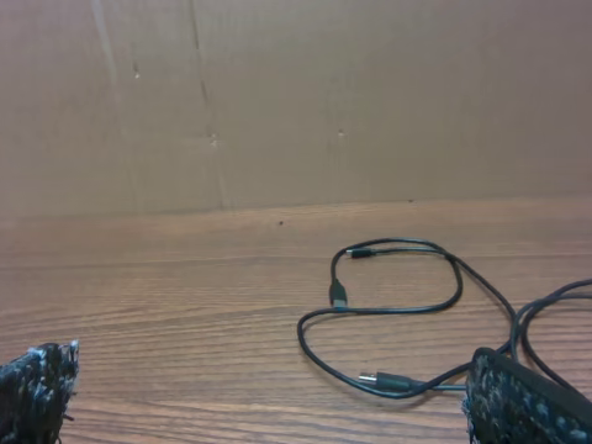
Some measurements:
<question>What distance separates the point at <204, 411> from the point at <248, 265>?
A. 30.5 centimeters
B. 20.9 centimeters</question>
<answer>B</answer>
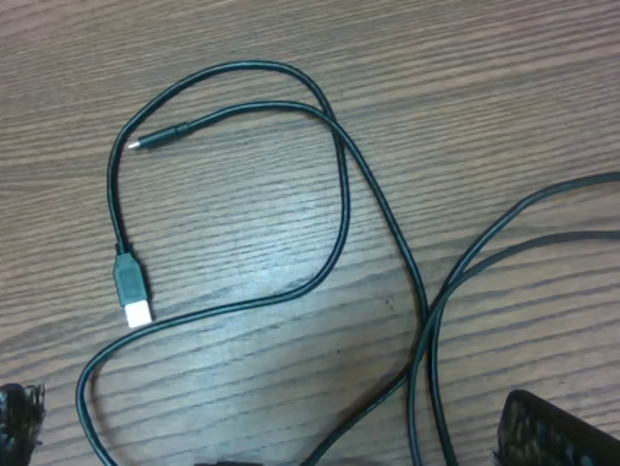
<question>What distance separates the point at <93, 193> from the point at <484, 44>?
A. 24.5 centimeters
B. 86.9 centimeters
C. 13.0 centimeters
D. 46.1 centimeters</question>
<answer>A</answer>
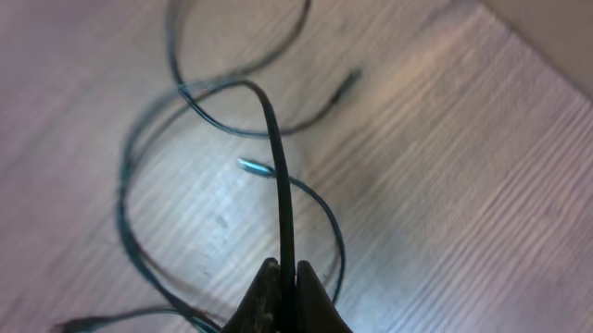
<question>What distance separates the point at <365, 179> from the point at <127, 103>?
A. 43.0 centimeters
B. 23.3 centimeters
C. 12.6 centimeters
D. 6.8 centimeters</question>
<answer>B</answer>
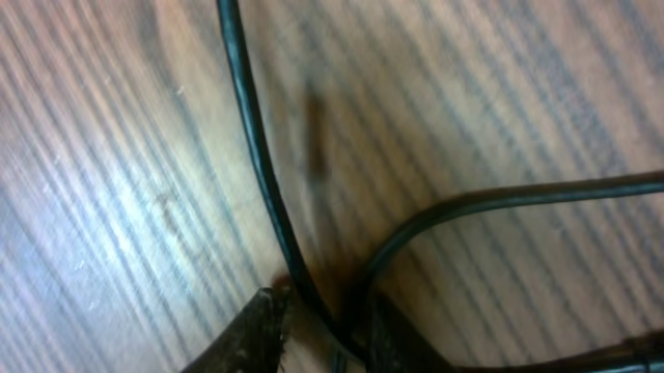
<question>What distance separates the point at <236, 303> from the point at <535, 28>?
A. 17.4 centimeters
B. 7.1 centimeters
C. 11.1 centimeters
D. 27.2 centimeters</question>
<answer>C</answer>
